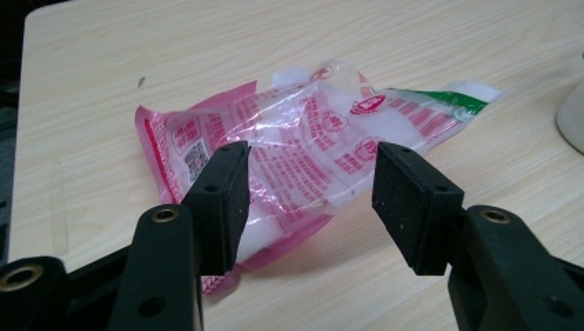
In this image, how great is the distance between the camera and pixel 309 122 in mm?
209

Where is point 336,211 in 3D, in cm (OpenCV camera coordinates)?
(2.5, 2.6, 16.9)

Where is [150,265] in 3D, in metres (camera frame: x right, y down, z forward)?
(-0.028, 0.020, 0.059)

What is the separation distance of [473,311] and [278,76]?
0.243 meters

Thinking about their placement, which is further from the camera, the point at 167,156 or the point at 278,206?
the point at 167,156

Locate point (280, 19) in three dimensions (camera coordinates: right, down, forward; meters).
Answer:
(-0.014, -0.171, 0.351)

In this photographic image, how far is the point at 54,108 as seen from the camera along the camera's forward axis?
27.5cm

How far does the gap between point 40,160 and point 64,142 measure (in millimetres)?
22

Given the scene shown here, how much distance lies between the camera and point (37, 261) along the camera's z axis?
61 mm

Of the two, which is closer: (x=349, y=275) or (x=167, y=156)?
(x=349, y=275)

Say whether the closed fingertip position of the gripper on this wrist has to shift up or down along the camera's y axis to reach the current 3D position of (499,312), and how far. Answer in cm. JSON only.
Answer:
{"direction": "down", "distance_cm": 2.4}

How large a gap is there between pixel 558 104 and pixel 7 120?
5.204 ft

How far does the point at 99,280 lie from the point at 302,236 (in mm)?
119

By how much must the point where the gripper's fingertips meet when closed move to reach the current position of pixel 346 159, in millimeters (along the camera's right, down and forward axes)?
(24, -6, 76)

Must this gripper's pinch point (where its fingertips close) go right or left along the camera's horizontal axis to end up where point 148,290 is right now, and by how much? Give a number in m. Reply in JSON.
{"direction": "left", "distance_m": 0.036}

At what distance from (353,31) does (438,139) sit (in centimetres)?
21.1

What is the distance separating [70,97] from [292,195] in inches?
9.93

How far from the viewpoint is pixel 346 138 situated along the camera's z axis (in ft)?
0.662

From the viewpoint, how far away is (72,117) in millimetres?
267

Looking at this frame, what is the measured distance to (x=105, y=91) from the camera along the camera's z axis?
0.287 metres

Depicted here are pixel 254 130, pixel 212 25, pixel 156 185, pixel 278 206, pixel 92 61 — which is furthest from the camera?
pixel 212 25

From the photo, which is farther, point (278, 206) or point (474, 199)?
point (474, 199)

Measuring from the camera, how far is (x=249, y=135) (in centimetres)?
19.5

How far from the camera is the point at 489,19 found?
33.8 cm

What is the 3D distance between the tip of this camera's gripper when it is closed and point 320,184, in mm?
66

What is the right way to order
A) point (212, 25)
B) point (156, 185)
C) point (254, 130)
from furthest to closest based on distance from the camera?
point (212, 25) > point (156, 185) > point (254, 130)

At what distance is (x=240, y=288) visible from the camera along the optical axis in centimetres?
18.0
